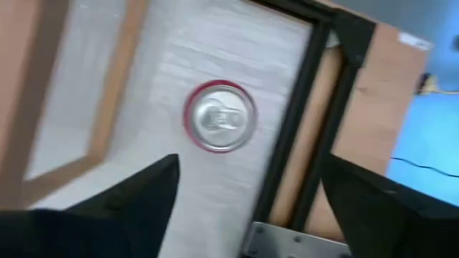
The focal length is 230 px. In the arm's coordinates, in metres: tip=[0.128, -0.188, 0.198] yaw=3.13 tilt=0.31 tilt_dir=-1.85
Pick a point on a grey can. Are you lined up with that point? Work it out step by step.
Grey can: at (220, 115)
Where the gripper would land: (224, 133)
Gap right in the image: about -0.005 m
Gap up in the image: about 0.024 m
Image right, in the arm's axes = (cos(yaw), sin(yaw)) = (cos(3.13), sin(3.13)) = (-1.000, 0.012)
Image up, in the arm's axes = (-sin(yaw), cos(yaw)) = (-0.012, -1.000)
Move = gap right * image right + gap up * image up = -0.005 * (-1.000, 0.012) + 0.024 * (-0.012, -1.000) = (0.005, -0.024) m
New position = tip + move = (0.128, -0.188) + (0.005, -0.024) = (0.133, -0.212) m
Length of the move = sqrt(0.005^2 + (-0.024)^2) = 0.025 m
Lined up (within 0.02 m)? 0.025 >= 0.02, so no
